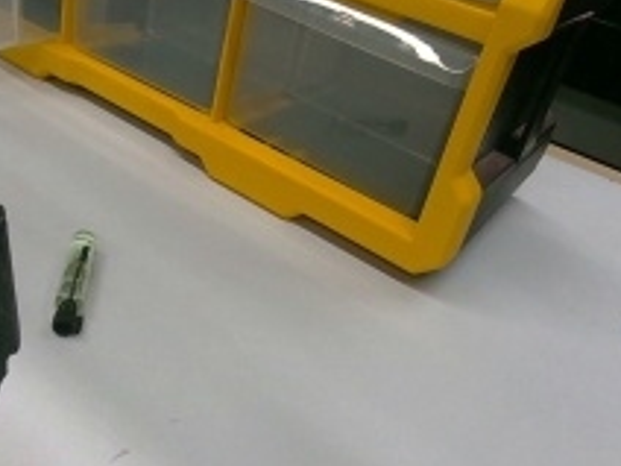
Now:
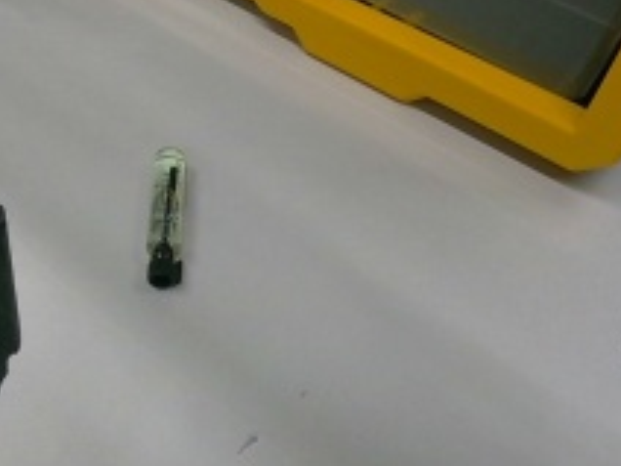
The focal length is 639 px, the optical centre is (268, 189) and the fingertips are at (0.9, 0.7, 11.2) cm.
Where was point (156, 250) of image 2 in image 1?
[62, 304]
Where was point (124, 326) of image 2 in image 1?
[29, 361]
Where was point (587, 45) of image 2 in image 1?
[418, 177]
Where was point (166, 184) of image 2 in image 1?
[78, 257]
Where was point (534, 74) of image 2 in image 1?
[383, 198]
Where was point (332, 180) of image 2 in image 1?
[218, 269]
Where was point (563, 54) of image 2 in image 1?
[403, 183]
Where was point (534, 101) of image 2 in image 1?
[382, 216]
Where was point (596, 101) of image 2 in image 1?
[423, 215]
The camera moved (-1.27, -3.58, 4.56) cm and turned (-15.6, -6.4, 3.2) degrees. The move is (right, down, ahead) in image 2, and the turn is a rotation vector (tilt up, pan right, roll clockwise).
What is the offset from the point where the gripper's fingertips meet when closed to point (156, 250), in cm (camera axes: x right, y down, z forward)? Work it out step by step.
Match in image 1: (62, 304)
Lens distortion: small
Corrected for the turn = (62, 304) rotated by (15.6, 6.4, -3.2) degrees = (143, 137)
Parallax in y = 137 − 250 = -113 px
Pixels from centre = 137 − 189 = -52 px
Depth = (focal length × move down − pixels from centre × move ahead) ÷ parallax = (639 × (-3.58) − (-52) × 4.56) ÷ (-113) = (-2287.62 − (-237.12)) ÷ (-113) = -2050.5 ÷ (-113) = 18.1 cm
Right of the camera = (x − centre x) × depth ÷ focal length = (156 − 268) × 18.1 ÷ 639 = -3.2 cm
Down from the camera = (y − centre y) × depth ÷ focal length = (250 − 189) × 18.1 ÷ 639 = 1.7 cm
From the fingertips = (right, down, depth) − fingertips = (-3.2, 1.7, 18.1) − (0.9, 0.7, 11.2) = (-4.1, 1.0, 6.9) cm
If I closed now, would that point be between the fingertips? no
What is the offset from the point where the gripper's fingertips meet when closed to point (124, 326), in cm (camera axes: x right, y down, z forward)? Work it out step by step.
Match in image 1: (29, 361)
Lens distortion: small
Corrected for the turn = (29, 361) rotated by (15.6, 6.4, -3.2) degrees = (119, 190)
Parallax in y = 190 − 326 = -136 px
Pixels from centre = 190 − 189 = 1 px
Depth = (focal length × move down − pixels from centre × move ahead) ÷ parallax = (639 × (-3.58) − 1 × 4.56) ÷ (-136) = (-2287.62 − 4.56) ÷ (-136) = -2292.18 ÷ (-136) = 16.9 cm
Right of the camera = (x − centre x) × depth ÷ focal length = (124 − 268) × 16.9 ÷ 639 = -3.8 cm
Down from the camera = (y − centre y) × depth ÷ focal length = (326 − 189) × 16.9 ÷ 639 = 3.6 cm
From the fingertips = (right, down, depth) − fingertips = (-3.8, 3.6, 16.9) − (0.9, 0.7, 11.2) = (-4.7, 2.9, 5.7) cm
If I closed now, would that point be between the fingertips? no
